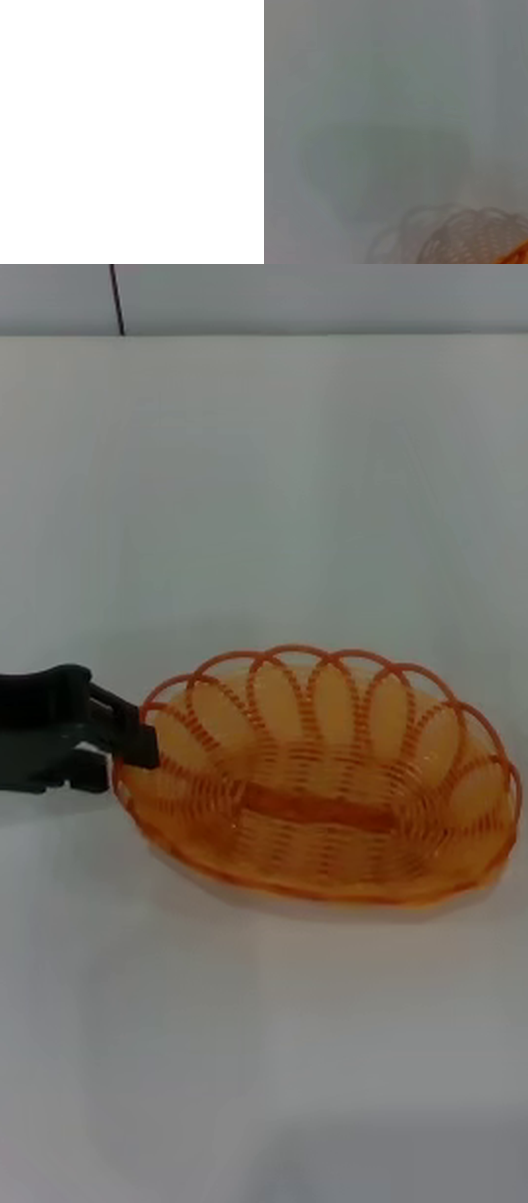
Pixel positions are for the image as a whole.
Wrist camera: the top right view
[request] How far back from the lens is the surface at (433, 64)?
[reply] 10.6 inches
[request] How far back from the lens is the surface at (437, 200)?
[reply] 9.7 inches
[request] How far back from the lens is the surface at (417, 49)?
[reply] 10.3 inches
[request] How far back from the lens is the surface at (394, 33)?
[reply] 9.9 inches
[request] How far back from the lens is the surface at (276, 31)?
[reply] 7.8 inches
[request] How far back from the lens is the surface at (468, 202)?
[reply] 10.4 inches
